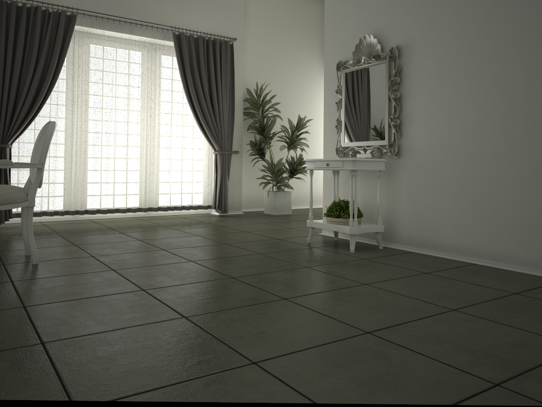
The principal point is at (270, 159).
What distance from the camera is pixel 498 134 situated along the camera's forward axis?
3.47m

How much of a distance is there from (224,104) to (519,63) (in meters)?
4.30

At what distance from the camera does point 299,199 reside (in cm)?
832

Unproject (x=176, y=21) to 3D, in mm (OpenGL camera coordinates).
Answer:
(-1358, 1971, -6719)

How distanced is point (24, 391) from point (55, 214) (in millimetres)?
4708

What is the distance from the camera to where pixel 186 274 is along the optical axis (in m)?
3.11

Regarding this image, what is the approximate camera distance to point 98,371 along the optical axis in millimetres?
1623

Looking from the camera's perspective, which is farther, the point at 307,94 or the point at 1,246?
the point at 307,94

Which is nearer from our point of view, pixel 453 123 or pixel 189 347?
pixel 189 347

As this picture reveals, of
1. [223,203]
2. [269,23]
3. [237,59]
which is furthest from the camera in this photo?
[269,23]

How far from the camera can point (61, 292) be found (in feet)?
8.61

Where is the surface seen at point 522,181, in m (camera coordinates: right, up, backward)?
(1.78, -0.16, -3.31)

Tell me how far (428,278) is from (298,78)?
18.8ft

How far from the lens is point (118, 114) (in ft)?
20.2

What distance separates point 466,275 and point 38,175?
3.10 meters

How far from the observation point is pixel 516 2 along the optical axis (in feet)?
11.1

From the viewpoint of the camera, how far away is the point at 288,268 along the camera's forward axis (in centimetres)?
331

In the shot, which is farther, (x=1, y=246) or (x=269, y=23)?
(x=269, y=23)

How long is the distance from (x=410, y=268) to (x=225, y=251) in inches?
60.0

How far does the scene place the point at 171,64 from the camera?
659 centimetres

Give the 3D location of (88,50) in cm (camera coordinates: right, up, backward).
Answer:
(-233, 139, -596)

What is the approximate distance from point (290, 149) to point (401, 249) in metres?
3.56

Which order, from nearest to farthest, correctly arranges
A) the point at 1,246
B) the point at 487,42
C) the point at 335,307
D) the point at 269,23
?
the point at 335,307, the point at 487,42, the point at 1,246, the point at 269,23
